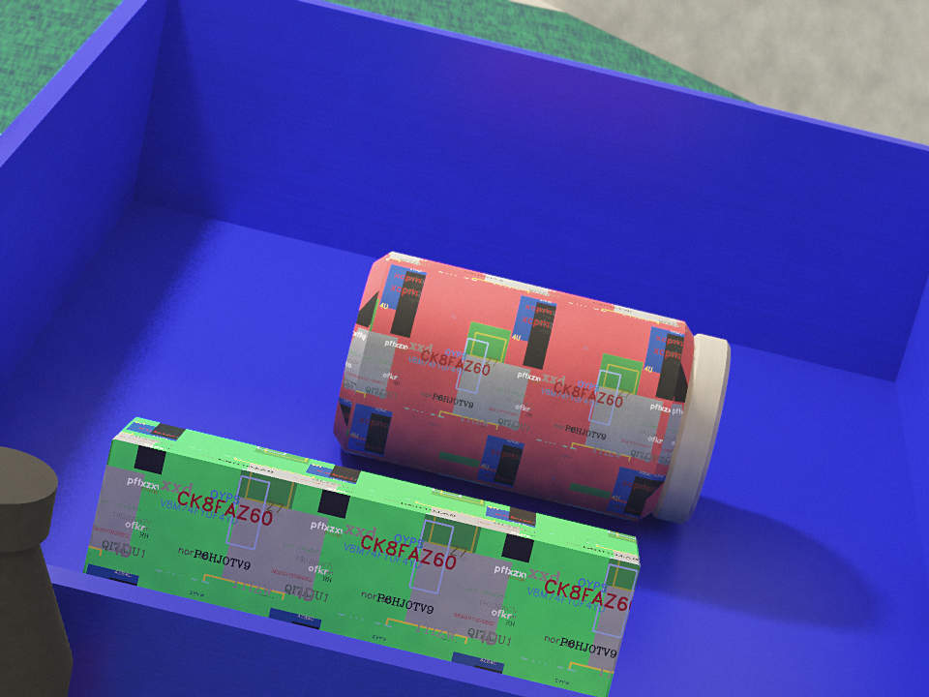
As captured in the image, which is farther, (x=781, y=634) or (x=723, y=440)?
(x=723, y=440)

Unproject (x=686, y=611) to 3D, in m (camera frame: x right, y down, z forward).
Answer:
(0.085, 0.100, 0.970)

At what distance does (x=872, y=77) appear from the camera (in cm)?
487.5

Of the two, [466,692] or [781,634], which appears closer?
[466,692]

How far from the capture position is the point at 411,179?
1225mm

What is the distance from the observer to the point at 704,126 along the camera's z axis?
1201 millimetres

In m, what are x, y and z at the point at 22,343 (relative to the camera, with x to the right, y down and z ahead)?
(-0.181, -0.002, 1.040)

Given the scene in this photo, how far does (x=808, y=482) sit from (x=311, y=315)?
0.24 meters

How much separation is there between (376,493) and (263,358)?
31.1 centimetres

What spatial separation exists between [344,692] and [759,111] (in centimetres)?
60.2

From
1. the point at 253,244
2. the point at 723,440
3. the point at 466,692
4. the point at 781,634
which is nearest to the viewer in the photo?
the point at 466,692

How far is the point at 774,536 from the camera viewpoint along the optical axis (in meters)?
1.05

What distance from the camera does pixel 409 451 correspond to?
1003mm

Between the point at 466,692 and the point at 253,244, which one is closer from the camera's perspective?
the point at 466,692

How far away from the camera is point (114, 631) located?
0.65 m

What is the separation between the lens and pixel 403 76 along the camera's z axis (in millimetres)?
1206

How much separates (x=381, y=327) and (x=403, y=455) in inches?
2.16

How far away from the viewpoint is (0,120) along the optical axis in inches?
159.08

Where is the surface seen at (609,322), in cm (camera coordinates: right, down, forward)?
(5.7, -1.0, 100.1)

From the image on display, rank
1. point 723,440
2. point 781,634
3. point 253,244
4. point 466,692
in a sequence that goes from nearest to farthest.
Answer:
point 466,692, point 781,634, point 723,440, point 253,244

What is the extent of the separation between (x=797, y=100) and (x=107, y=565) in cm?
432.1

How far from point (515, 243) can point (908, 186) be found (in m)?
0.19

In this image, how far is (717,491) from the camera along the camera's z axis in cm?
107.7
